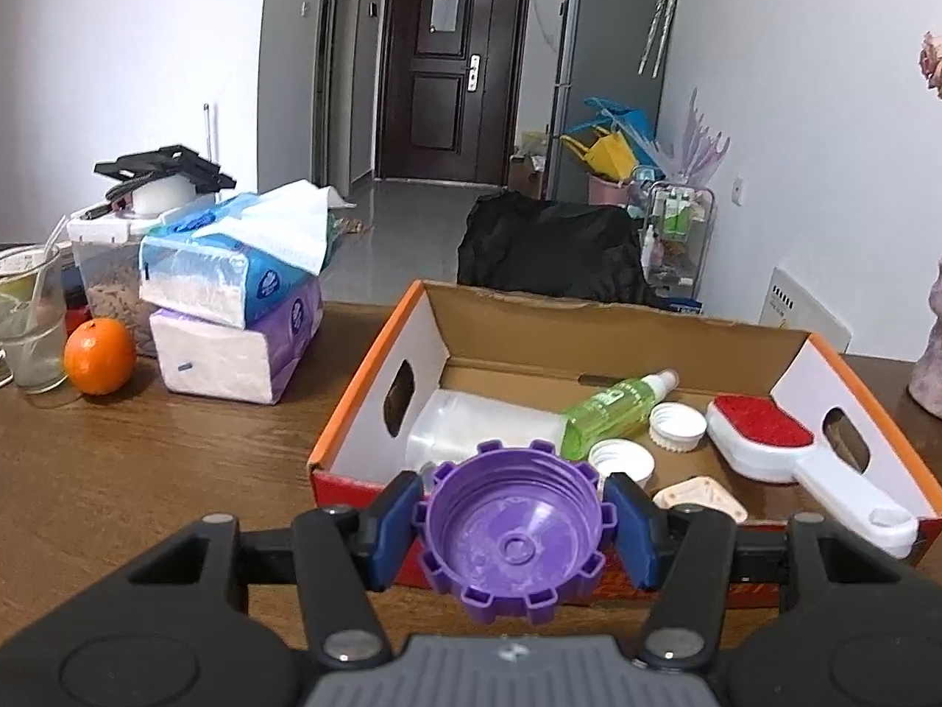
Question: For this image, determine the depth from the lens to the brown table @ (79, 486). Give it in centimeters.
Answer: 26.3 centimeters

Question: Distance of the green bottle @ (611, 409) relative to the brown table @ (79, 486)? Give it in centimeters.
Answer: 36.1 centimeters

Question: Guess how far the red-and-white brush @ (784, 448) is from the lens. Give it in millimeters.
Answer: 282 millimeters

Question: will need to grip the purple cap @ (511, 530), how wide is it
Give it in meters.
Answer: 0.049 meters

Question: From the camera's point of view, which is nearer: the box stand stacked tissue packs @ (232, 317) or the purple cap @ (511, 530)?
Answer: The purple cap

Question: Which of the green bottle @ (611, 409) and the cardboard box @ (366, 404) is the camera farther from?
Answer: The green bottle

